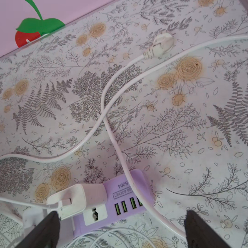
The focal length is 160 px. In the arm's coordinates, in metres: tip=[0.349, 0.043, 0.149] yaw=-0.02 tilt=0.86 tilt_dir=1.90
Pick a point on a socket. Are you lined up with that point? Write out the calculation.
Socket: pixel (126, 189)
Spot straight below the gripper: (150, 205)
Gap right in the image ≈ -0.034 m
Gap up in the image ≈ 0.015 m
Image right, in the arm's axes = (cos(yaw), sin(yaw)) = (cos(-0.02), sin(-0.02)) = (1.000, -0.020)
Image up, in the arm's axes = (-sin(yaw), cos(yaw)) = (0.020, 1.000)
Move = gap right × image right + gap up × image up = -0.034 × (1.000, -0.020) + 0.015 × (0.020, 1.000) = (-0.034, 0.016) m
New position = tip + move = (0.349, 0.043) + (-0.034, 0.016) = (0.315, 0.059) m
Length of the move = √((-0.034)² + 0.016²) = 0.038 m
Lined up (within 0.02 m)? 0.038 ≥ 0.02, so no
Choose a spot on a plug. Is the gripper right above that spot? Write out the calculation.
Plug: pixel (78, 198)
Spot straight below the gripper: (150, 205)
Gap right in the image ≈ -0.065 m
Gap up in the image ≈ 0.008 m
Image right, in the arm's axes = (cos(yaw), sin(yaw)) = (cos(-0.02), sin(-0.02)) = (1.000, -0.020)
Image up, in the arm's axes = (-sin(yaw), cos(yaw)) = (0.020, 1.000)
Move = gap right × image right + gap up × image up = -0.065 × (1.000, -0.020) + 0.008 × (0.020, 1.000) = (-0.065, 0.009) m
New position = tip + move = (0.349, 0.043) + (-0.065, 0.009) = (0.284, 0.052) m
Length of the move = √((-0.065)² + 0.009²) = 0.066 m
Lined up (within 0.02 m)? 0.066 ≥ 0.02, so no
